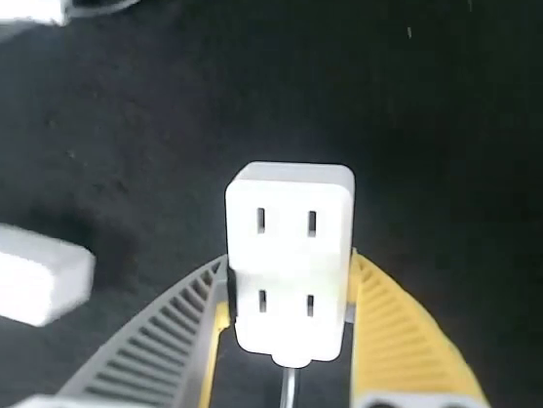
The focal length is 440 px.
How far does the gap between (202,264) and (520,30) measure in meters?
0.13

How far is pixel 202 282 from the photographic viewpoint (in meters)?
0.11

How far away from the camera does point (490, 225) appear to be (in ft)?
0.48

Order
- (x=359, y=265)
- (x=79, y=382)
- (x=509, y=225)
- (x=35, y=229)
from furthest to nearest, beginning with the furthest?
(x=35, y=229) → (x=509, y=225) → (x=359, y=265) → (x=79, y=382)

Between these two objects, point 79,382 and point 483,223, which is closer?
point 79,382

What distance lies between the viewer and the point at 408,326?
0.10 metres

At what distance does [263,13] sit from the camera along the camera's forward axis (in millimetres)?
141

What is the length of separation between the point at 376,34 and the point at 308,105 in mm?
30

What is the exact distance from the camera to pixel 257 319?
122mm

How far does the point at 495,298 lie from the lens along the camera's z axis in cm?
15.1

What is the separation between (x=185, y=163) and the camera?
6.14 inches

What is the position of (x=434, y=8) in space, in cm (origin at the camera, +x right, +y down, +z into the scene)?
(4.9, -5.9, 13.4)

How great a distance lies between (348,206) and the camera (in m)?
0.11

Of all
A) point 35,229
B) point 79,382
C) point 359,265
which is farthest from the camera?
point 35,229

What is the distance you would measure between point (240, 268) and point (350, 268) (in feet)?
0.10

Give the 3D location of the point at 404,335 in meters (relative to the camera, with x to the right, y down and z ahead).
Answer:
(0.028, 0.028, 0.096)

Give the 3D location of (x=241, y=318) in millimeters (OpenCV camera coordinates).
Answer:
(-8, 32, 123)

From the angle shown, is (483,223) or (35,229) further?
(35,229)

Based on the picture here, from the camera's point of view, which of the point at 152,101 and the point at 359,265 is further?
the point at 152,101

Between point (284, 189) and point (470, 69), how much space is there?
7.4 centimetres

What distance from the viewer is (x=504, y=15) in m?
0.13

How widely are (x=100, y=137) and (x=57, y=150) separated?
0.02 meters

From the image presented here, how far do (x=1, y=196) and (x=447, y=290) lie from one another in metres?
0.17
